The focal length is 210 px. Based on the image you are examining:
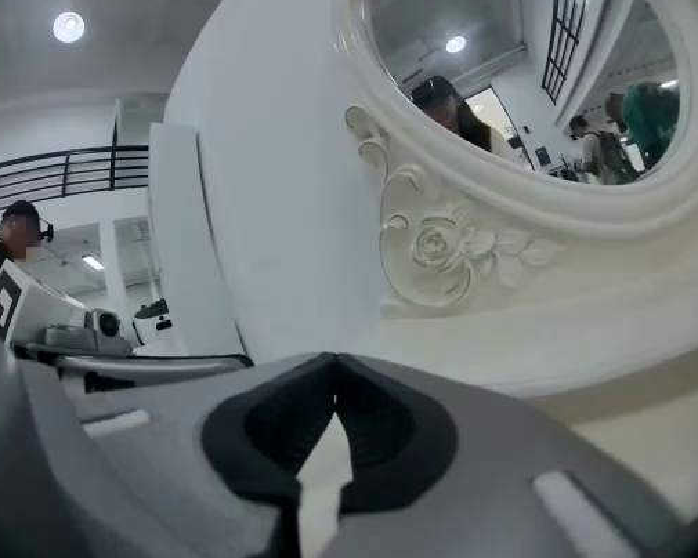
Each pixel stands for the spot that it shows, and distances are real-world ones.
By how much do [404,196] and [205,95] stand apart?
123.3 cm

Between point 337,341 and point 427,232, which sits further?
point 337,341

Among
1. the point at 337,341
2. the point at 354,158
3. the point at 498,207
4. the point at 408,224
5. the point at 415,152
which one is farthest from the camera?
the point at 337,341

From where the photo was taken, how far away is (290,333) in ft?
1.923

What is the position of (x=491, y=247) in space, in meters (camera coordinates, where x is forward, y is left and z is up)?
(0.206, -0.158, 0.031)

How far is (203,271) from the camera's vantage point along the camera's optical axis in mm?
798

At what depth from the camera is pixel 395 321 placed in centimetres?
31.5

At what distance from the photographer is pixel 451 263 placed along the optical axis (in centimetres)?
22.1

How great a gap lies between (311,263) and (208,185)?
2.522 ft

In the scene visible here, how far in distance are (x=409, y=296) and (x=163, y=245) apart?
95.6 cm

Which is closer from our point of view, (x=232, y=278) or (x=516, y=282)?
(x=516, y=282)

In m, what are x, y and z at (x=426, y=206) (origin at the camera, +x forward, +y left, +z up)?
(0.240, -0.097, 0.088)

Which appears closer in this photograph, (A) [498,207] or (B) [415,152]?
(A) [498,207]

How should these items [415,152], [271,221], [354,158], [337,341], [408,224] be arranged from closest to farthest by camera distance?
[415,152] → [408,224] → [354,158] → [337,341] → [271,221]

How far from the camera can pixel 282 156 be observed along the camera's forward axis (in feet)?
1.418

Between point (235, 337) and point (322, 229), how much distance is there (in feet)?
2.443

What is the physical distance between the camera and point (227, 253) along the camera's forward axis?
2.519 feet

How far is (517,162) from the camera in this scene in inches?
6.33

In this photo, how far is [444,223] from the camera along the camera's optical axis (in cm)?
21.8

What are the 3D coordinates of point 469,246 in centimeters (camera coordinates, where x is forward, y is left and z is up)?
(21.9, -13.8, 3.4)

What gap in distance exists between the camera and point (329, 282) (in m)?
0.436

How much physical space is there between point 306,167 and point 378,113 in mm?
220

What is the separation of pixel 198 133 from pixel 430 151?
124.2 centimetres
